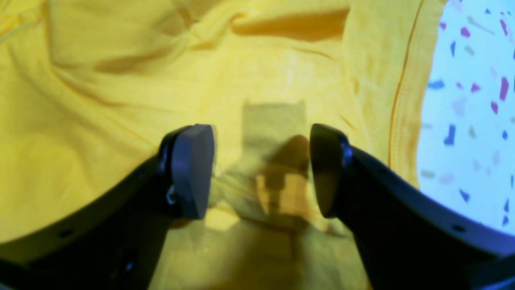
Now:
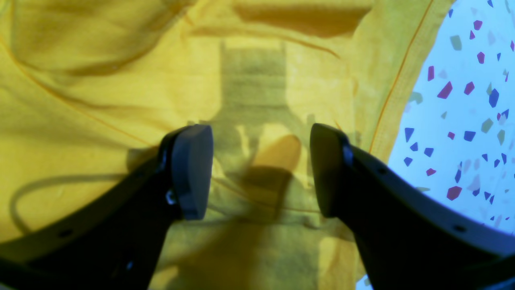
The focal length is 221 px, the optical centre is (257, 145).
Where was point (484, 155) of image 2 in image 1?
out of view
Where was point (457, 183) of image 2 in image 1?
out of view
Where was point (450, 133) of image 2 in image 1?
out of view
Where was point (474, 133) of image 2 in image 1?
out of view
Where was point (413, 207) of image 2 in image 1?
on the gripper
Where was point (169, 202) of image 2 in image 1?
on the gripper
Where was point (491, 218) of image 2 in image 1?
out of view
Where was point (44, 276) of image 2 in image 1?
on the gripper
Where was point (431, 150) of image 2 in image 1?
out of view
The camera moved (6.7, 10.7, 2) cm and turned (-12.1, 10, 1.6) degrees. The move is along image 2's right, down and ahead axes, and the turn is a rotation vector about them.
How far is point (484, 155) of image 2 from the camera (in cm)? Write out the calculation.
In image 1: out of view, so can't triangulate
Depth by eye ≈ 18.6 cm
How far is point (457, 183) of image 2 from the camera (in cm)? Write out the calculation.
In image 1: out of view, so can't triangulate
Depth by eye ≈ 18.2 cm
